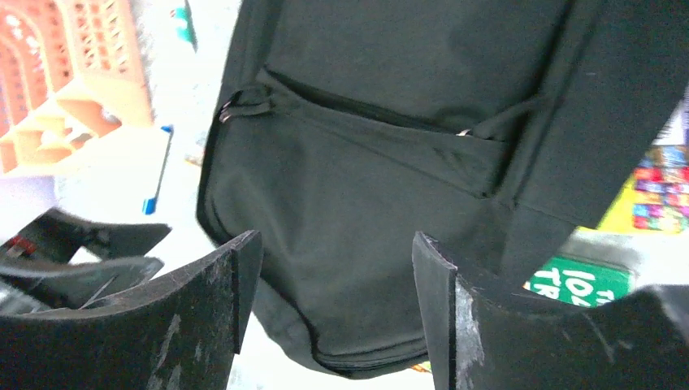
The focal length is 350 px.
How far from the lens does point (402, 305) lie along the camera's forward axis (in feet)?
0.926

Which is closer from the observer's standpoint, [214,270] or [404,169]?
[214,270]

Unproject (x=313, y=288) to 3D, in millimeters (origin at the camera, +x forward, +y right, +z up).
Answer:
(335, -36, -90)

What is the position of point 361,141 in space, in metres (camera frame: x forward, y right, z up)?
(0.306, 0.009, 0.045)

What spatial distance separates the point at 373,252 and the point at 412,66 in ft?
0.498

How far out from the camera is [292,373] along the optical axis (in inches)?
16.95

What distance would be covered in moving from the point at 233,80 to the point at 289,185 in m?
0.119

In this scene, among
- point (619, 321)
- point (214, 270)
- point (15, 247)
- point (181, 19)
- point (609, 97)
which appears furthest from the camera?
point (181, 19)

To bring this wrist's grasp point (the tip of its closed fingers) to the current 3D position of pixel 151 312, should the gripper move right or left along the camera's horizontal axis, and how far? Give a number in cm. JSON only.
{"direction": "left", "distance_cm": 3.2}

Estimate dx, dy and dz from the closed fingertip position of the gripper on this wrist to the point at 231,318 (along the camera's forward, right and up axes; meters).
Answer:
(-0.042, -0.031, -0.020)

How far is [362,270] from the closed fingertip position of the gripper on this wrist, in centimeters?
16.4

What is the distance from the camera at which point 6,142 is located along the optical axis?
0.607 metres

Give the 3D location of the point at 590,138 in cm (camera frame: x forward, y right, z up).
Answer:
(19.1, 13.1, 3.0)

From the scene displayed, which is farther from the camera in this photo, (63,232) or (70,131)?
(70,131)

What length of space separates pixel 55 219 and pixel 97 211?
1.023 feet

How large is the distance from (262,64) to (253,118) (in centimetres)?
5.2

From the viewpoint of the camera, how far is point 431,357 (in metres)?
0.112

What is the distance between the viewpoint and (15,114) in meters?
0.572

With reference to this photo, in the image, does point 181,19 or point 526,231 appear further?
point 181,19

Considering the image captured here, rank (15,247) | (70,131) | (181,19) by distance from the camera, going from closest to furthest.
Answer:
(15,247) < (181,19) < (70,131)

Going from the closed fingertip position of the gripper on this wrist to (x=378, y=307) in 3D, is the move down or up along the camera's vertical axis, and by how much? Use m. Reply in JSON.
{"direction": "down", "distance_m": 0.076}

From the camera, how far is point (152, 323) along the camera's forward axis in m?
0.066

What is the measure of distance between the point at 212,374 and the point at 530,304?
0.081m

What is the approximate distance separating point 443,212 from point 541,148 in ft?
0.293

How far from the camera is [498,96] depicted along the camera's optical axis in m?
0.211

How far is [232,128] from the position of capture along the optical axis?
0.350 meters

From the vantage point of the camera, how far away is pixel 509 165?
223 mm
